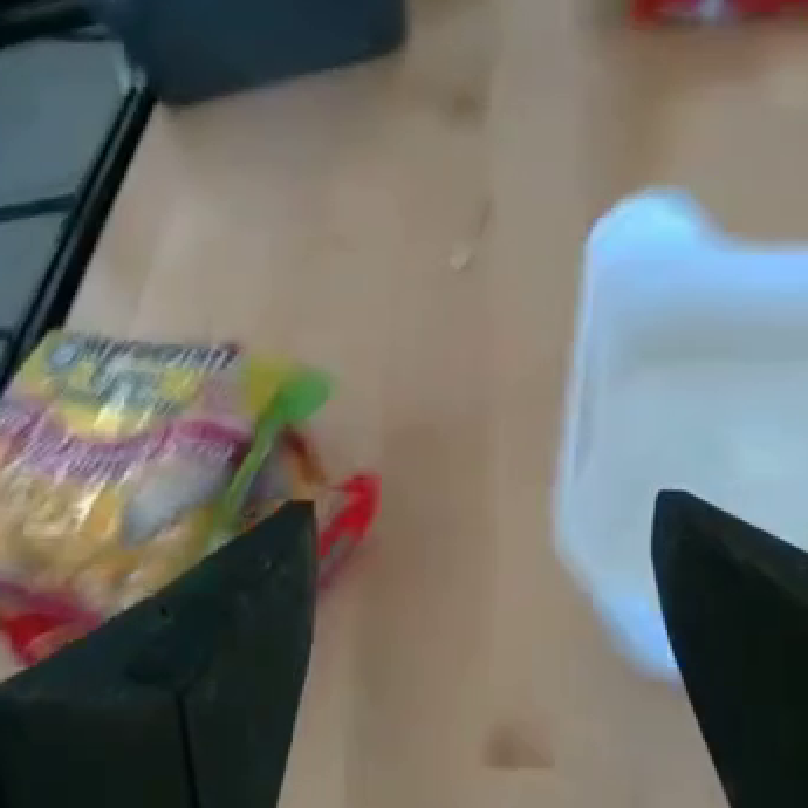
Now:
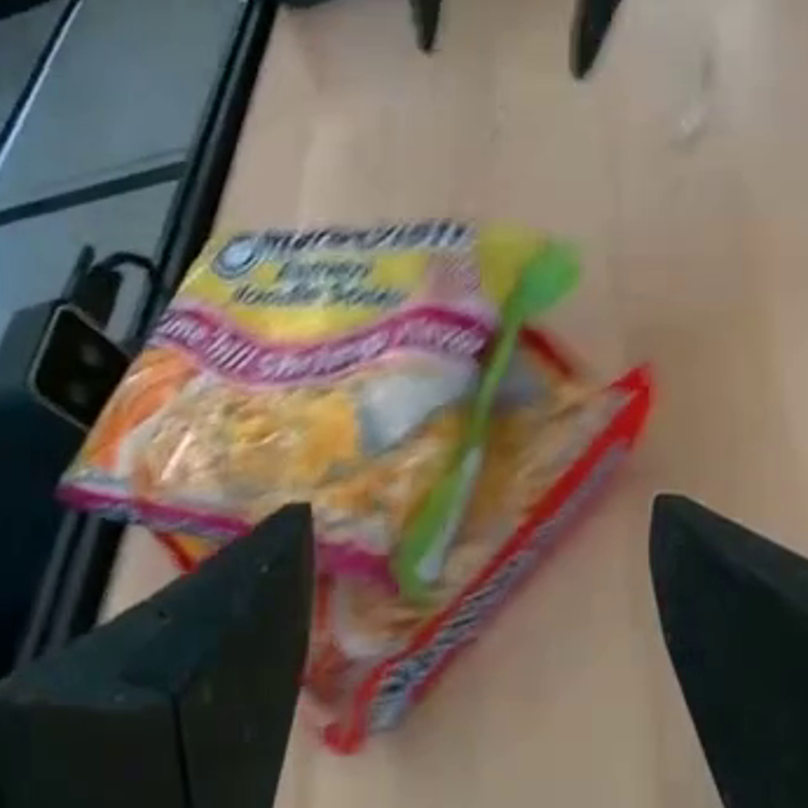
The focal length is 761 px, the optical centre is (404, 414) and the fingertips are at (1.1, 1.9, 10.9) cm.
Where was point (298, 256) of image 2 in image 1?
[108, 364]
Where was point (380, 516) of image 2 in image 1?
[128, 593]
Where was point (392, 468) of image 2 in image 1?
[141, 556]
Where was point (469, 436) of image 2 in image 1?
[214, 528]
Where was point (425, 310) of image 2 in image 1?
[193, 422]
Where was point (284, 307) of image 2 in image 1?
[90, 407]
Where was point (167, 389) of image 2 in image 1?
out of view
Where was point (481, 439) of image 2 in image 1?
[226, 529]
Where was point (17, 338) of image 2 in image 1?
out of view
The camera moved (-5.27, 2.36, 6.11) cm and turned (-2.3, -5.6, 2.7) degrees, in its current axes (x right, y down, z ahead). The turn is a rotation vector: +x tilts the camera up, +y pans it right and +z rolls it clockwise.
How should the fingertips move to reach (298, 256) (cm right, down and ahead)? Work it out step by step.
Match in image 1: (108, 364)
Lens distortion: small
Corrected for the turn = (108, 364) rotated by (2.3, 5.6, -2.7) degrees = (187, 347)
Parallax in x = 187 - 298 = -111 px
Pixels from centre = 187 - 404 = -217 px
Depth = (focal length · move right - pixels from centre · move ahead) / parallax = (761 · (-5.27) - (-217) · 6.11) / (-111) = (-4010.47 - (-1325.87)) / (-111) = -2684.6 / (-111) = 24.2 cm
Right of the camera = (x - centre x) · depth / focal length = (298 - 404) · 24.2 / 761 = -3.4 cm
Down from the camera = (y - centre y) · depth / focal length = (256 - 414) · 24.2 / 761 = -5.0 cm
From the fingertips = (right, down, depth) - fingertips = (-3.4, -5.0, 24.2) - (1.1, 1.9, 10.9) = (-4.5, -6.9, 13.3) cm
Between the fingers? no
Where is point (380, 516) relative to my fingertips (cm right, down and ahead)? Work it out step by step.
Match in image 1: (128, 593)
Lens distortion: small
Corrected for the turn = (128, 593) rotated by (2.3, 5.6, -2.7) degrees = (219, 567)
Parallax in x = 219 - 380 = -161 px
Pixels from centre = 219 - 404 = -185 px
Depth = (focal length · move right - pixels from centre · move ahead) / parallax = (761 · (-5.27) - (-185) · 6.11) / (-161) = (-4010.47 - (-1130.35)) / (-161) = -2880.12 / (-161) = 17.9 cm
Right of the camera = (x - centre x) · depth / focal length = (380 - 404) · 17.9 / 761 = -0.6 cm
Down from the camera = (y - centre y) · depth / focal length = (516 - 414) · 17.9 / 761 = 2.4 cm
From the fingertips = (right, down, depth) - fingertips = (-0.6, 2.4, 17.9) - (1.1, 1.9, 10.9) = (-1.7, 0.5, 7.0) cm
Between the fingers? no
